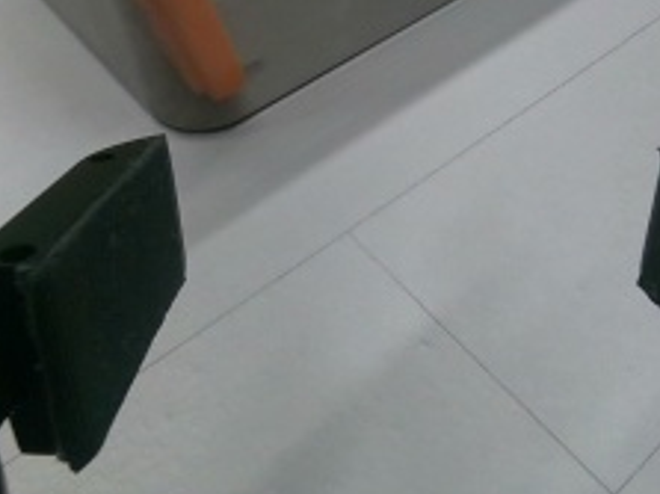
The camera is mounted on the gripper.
**Is the surface at (x=403, y=356) nearer to the point the photo was taken from than the surface at (x=235, y=69)? Reply YES or NO.**
YES

**I need to know which is nearer the camera, the surface at (x=549, y=113) or the surface at (x=395, y=309). Answer in a sentence.**
When the surface at (x=549, y=113) and the surface at (x=395, y=309) are compared by distance to the camera, the closer is the surface at (x=395, y=309).

**Is the surface at (x=312, y=113) in excess of 10 centimeters from the lens? Reply YES or NO.**
YES

